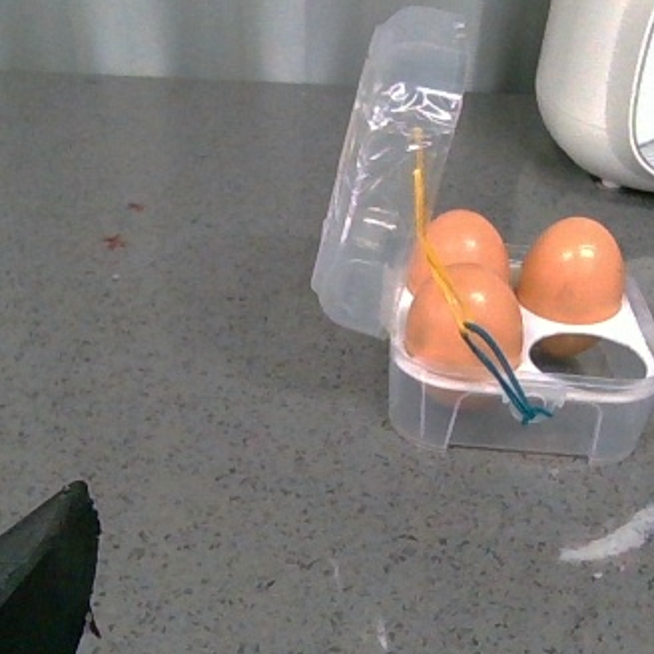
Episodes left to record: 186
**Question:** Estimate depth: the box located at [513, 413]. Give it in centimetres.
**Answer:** 26.7

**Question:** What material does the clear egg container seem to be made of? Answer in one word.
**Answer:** Plastic

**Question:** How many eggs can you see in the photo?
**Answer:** Three eggs

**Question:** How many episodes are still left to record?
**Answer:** 186 episodes

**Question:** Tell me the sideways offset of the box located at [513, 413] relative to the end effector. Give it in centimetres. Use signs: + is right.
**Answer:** +4.6

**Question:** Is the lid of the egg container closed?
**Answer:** No, the lid is standing open.

